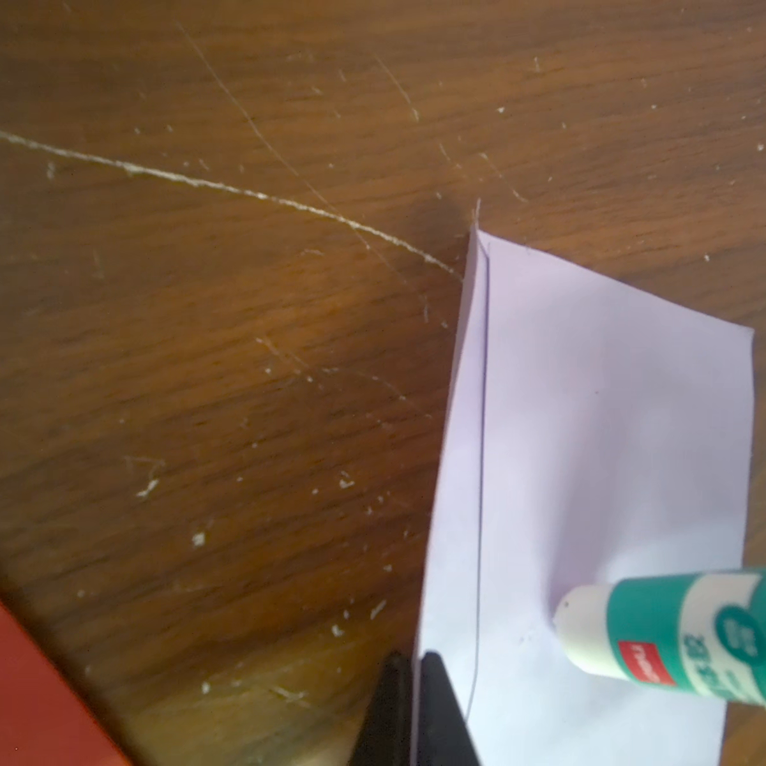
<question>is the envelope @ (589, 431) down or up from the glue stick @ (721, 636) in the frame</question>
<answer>up</answer>
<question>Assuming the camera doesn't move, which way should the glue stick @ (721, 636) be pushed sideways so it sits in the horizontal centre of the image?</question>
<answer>left</answer>
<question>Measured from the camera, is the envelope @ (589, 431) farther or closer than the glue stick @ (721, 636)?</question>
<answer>farther</answer>
